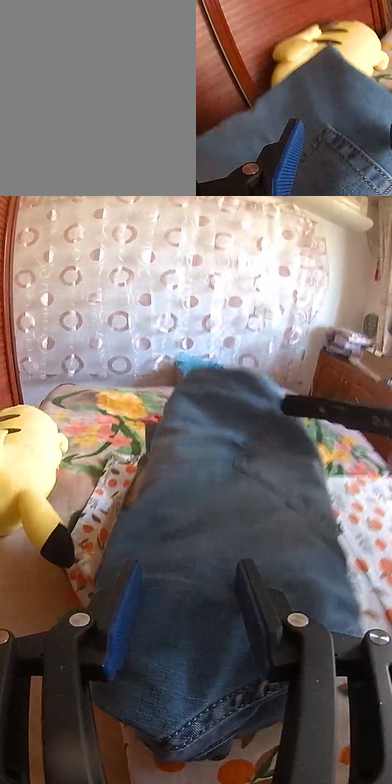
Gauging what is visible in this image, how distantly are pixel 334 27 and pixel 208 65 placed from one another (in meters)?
0.387

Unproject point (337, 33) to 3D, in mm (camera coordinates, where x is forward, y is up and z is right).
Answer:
(633, 184, 121)

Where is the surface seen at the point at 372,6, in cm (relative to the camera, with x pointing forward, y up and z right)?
(88.5, 38.9, 32.5)

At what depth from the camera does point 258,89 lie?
0.692m

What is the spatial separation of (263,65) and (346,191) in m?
0.597

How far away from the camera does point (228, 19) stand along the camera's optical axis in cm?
56.5

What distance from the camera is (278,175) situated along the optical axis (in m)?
0.081

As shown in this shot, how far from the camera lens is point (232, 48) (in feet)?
1.972

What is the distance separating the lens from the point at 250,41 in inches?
24.55

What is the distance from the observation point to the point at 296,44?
53.5 cm

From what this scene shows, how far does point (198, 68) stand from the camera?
1.895ft

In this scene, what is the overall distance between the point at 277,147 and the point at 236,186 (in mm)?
26

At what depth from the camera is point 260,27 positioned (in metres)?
0.628

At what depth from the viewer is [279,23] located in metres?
0.660

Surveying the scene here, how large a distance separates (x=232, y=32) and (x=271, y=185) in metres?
0.568

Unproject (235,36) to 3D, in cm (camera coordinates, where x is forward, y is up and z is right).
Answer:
(59.5, 15.9, -16.2)

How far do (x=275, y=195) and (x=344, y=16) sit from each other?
827mm

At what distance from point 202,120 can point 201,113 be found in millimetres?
20
